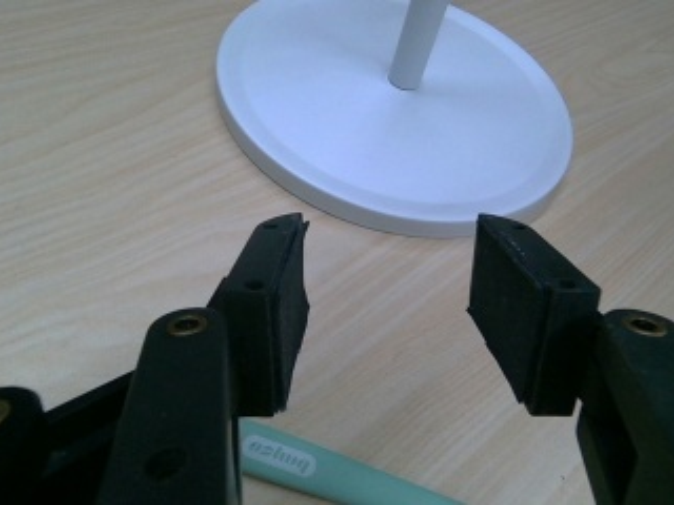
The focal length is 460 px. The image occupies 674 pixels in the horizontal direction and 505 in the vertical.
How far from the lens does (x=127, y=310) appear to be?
174mm

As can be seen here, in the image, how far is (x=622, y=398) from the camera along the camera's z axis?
0.06 meters

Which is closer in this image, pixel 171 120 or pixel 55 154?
pixel 55 154

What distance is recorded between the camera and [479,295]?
0.11 meters

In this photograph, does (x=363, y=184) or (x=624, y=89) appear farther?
(x=624, y=89)

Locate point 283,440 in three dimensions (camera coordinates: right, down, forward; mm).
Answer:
(-17, 62, 150)

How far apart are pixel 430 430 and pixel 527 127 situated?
0.18m

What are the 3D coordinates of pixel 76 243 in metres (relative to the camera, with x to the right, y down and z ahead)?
(-0.103, -0.004, 0.187)

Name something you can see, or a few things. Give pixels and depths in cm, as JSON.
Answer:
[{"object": "brush handle", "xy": [335, 474], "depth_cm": 14.7}]

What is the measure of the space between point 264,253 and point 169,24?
245 millimetres

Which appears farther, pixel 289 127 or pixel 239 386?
pixel 289 127

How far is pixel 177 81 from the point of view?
9.81 inches

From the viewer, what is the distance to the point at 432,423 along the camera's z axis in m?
0.17

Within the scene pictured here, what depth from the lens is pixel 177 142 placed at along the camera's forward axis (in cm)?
22.5

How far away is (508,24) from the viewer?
347mm

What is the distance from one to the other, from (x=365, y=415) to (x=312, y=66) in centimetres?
18.9

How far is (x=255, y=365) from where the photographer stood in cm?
8.2

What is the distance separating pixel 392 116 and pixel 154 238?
13.6 centimetres
